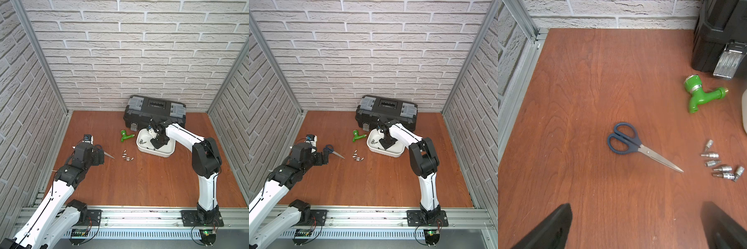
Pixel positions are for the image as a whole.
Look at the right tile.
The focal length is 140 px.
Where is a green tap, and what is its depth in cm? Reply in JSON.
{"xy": [700, 95], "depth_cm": 32.9}
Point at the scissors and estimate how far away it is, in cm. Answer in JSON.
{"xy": [635, 146], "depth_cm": 29.2}
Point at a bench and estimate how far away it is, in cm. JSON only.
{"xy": [592, 86], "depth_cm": 36.4}
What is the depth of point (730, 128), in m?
0.32
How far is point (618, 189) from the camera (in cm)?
26.7
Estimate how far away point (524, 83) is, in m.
0.39
